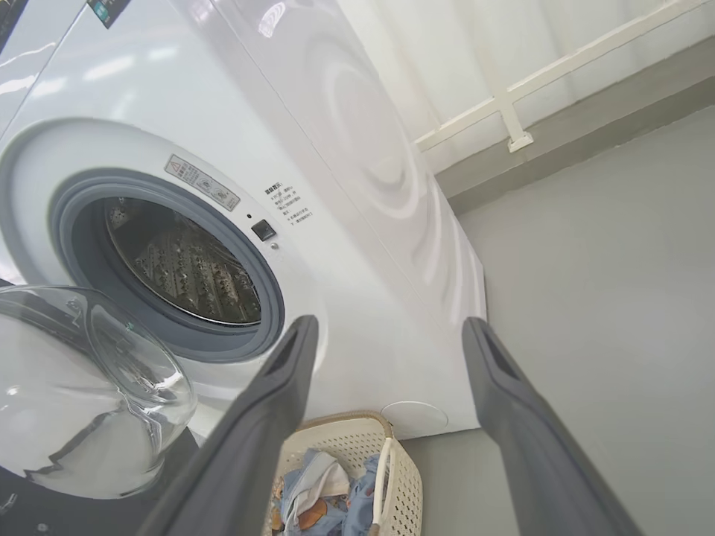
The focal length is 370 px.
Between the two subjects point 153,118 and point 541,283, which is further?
point 541,283

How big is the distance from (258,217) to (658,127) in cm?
107.5

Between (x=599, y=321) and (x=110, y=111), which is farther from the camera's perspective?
(x=599, y=321)

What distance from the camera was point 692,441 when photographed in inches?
15.91

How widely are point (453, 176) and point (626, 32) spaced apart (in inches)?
23.71

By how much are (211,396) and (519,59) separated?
1.211 meters

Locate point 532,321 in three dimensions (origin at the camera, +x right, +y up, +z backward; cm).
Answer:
(34.6, -10.7, -70.3)

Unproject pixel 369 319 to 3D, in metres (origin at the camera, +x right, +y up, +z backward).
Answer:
(0.015, -0.066, -0.465)

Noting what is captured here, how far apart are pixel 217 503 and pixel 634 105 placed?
1261 millimetres

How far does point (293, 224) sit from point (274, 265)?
0.291ft

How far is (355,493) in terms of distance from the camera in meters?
0.498

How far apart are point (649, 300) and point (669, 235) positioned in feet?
0.550

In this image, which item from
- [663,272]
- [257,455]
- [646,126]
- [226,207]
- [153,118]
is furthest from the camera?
[646,126]

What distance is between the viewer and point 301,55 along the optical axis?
446mm

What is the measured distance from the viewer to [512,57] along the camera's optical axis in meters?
1.093

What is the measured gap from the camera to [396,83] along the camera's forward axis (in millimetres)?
1211

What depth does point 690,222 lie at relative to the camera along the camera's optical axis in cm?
65.2

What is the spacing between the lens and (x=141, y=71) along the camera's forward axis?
1.128 ft

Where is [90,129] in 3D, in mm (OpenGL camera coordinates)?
(-284, 147, -409)

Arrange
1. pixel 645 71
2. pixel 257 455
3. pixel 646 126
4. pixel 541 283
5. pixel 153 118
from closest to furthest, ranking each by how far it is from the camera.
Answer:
1. pixel 257 455
2. pixel 153 118
3. pixel 541 283
4. pixel 646 126
5. pixel 645 71

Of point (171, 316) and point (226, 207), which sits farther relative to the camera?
point (171, 316)

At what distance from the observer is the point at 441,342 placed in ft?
1.636

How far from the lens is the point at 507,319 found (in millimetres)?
744
